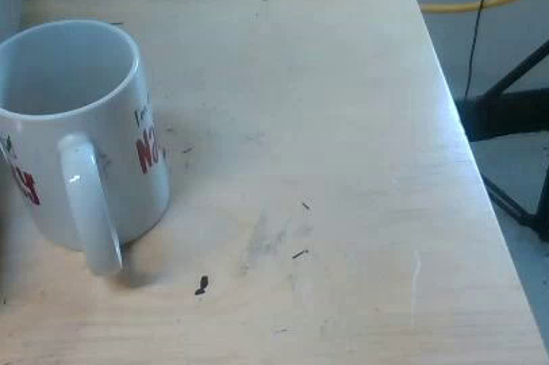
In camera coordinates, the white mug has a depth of 45.7 centimeters.
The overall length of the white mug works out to 12.1 centimeters.
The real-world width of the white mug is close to 7.7 centimeters.
